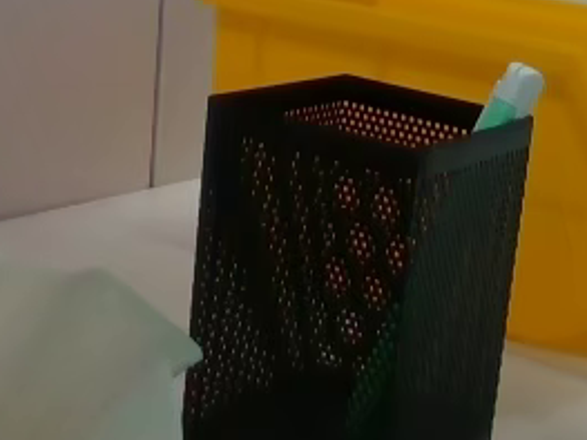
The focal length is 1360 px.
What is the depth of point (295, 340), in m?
0.385
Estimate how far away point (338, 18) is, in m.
0.538
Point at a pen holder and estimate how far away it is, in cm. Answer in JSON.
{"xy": [358, 237], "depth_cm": 37.1}
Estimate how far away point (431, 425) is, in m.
0.399
